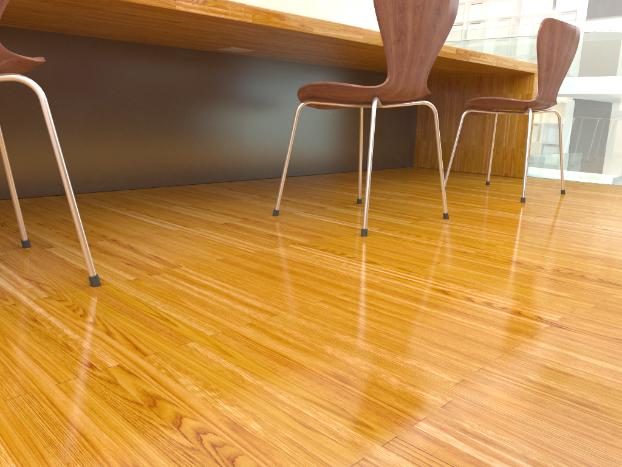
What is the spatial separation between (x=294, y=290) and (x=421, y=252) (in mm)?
431

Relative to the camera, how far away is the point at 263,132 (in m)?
2.55

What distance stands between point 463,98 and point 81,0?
2.39m

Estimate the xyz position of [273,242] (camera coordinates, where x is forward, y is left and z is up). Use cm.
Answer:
(134, 9, -2)

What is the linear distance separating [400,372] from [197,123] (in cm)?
184

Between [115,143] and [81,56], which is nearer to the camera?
[81,56]

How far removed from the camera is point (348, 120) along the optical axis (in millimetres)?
2962

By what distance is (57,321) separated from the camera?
2.64 feet

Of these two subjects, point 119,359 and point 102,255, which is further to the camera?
point 102,255

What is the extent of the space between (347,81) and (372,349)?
2.37 meters

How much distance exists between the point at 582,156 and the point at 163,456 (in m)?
2.92

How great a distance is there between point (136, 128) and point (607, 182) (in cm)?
234

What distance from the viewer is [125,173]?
6.90 feet

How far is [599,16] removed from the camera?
8.95 m

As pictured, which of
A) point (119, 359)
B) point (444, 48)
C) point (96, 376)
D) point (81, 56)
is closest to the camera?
point (96, 376)

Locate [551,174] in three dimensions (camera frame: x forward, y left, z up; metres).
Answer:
(2.99, -1.33, 0.33)

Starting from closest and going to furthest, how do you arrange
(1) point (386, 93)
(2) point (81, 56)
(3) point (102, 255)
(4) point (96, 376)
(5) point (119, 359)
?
(4) point (96, 376) → (5) point (119, 359) → (3) point (102, 255) → (1) point (386, 93) → (2) point (81, 56)

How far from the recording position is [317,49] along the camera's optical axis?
82.5 inches

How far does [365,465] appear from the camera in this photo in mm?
495

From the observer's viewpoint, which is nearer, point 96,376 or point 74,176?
point 96,376

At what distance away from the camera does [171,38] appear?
1.90m

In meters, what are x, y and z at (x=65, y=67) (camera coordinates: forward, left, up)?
(1.88, 0.86, 0.58)

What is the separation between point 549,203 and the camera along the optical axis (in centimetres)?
211
